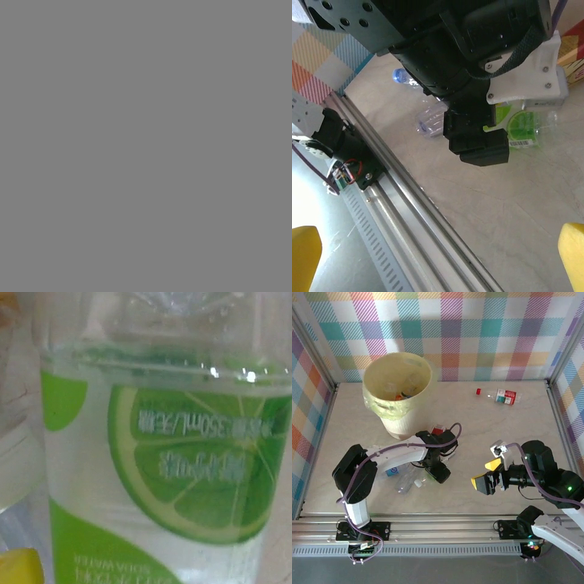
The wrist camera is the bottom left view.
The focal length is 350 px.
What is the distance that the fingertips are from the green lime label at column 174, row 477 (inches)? 1.3
